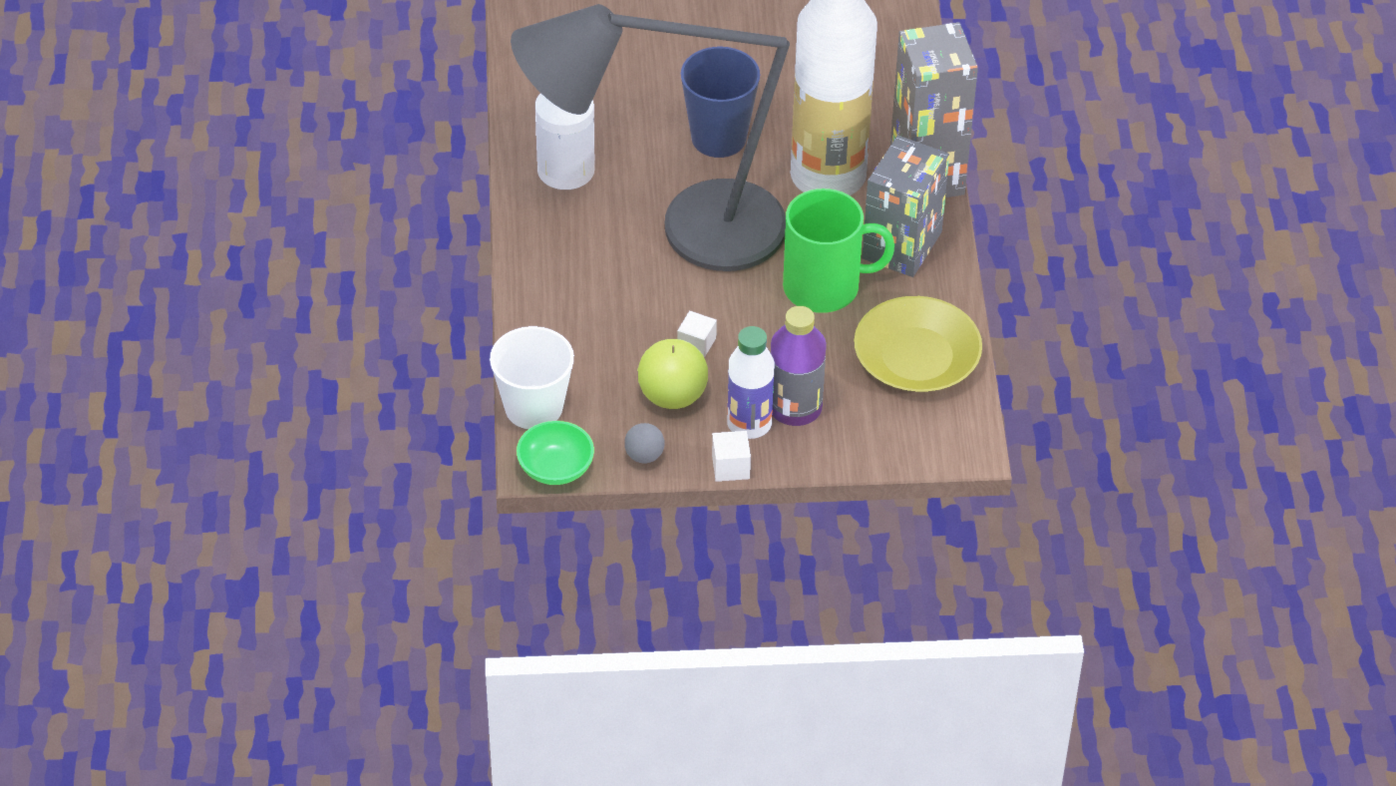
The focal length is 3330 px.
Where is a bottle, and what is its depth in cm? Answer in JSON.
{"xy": [798, 369], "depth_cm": 352.1}
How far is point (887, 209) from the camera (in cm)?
367.6
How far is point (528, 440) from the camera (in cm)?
354.9
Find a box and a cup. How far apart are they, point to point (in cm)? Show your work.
Box: at (936, 95), depth: about 368.7 cm
Cup: at (532, 374), depth: about 360.8 cm
Gap in the image plane: about 54.1 cm
Depth gap = 368.7 - 360.8 = 7.9 cm
Straight-line distance = sqrt(gap in the image plane^2 + depth gap^2) = sqrt(54.1^2 + 7.9^2) = 54.7 cm
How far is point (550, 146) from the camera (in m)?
3.771
